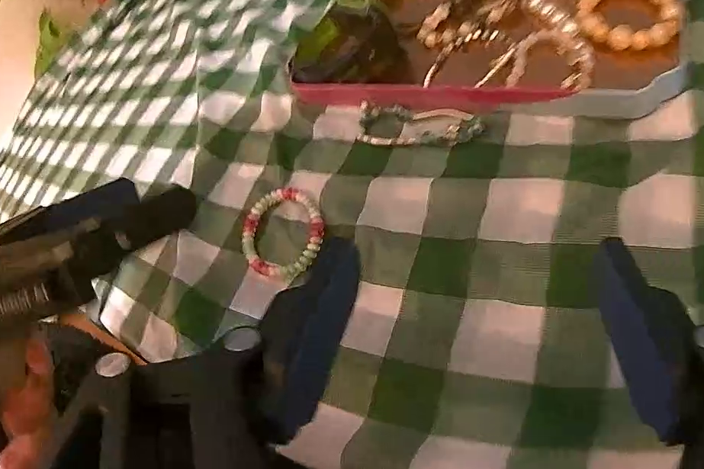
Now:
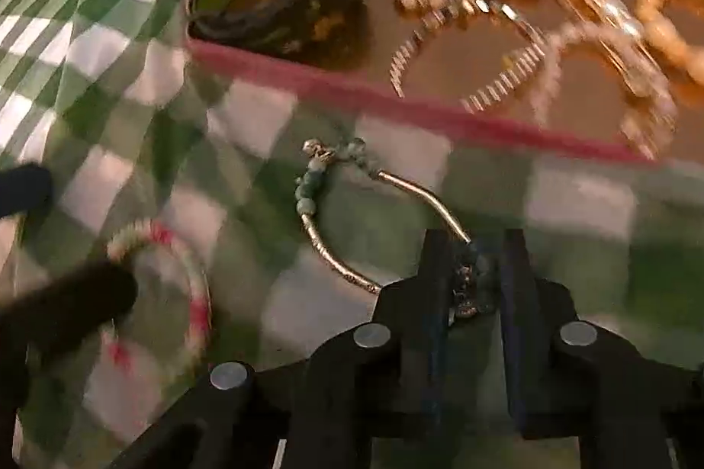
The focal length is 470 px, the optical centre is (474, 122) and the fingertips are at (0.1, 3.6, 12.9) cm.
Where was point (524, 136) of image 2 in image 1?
[500, 95]
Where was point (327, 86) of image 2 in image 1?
[382, 92]
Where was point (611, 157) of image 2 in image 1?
[552, 97]
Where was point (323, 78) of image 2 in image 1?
[380, 88]
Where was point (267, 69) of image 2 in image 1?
[346, 91]
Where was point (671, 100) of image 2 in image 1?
[593, 61]
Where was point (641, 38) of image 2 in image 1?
[578, 31]
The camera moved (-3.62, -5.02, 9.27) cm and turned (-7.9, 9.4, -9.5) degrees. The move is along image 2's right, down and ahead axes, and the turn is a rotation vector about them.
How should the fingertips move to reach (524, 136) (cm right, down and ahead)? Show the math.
In image 1: (500, 95)
Lens distortion: small
Corrected for the turn = (500, 95) rotated by (7.9, -9.4, 9.5) degrees = (432, 27)
Parallax in y = 27 - 136 = -109 px
Pixels from centre = 27 - 122 = -95 px
Depth = (focal length * move down - pixels from centre * move ahead) / parallax = (470 * (-5.02) - (-95) * 9.27) / (-109) = (-2359.4 - (-880.65)) / (-109) = -1478.75 / (-109) = 13.6 cm
Right of the camera = (x - centre x) * depth / focal length = (524 - 474) * 13.6 / 470 = 1.4 cm
Down from the camera = (y - centre y) * depth / focal length = (136 - 122) * 13.6 / 470 = 0.4 cm
Offset = (right, down, depth) - fingertips = (1.4, 0.4, 13.6) - (0.1, 3.6, 12.9) = (1.3, -3.2, 0.7) cm
Between the fingers? no
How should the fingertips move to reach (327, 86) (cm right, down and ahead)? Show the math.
In image 1: (382, 92)
Lens distortion: small
Corrected for the turn = (382, 92) rotated by (7.9, -9.4, 9.5) degrees = (308, 0)
Parallax in y = 0 - 86 = -86 px
Pixels from centre = 0 - 122 = -122 px
Depth = (focal length * move down - pixels from centre * move ahead) / parallax = (470 * (-5.02) - (-122) * 9.27) / (-86) = (-2359.4 - (-1130.94)) / (-86) = -1228.46 / (-86) = 14.3 cm
Right of the camera ~ -4.6 cm
Down from the camera ~ -1.2 cm
Offset = (right, down, depth) - fingertips = (-4.6, -1.2, 14.3) - (0.1, 3.6, 12.9) = (-4.7, -4.8, 1.4) cm
Between the fingers? no
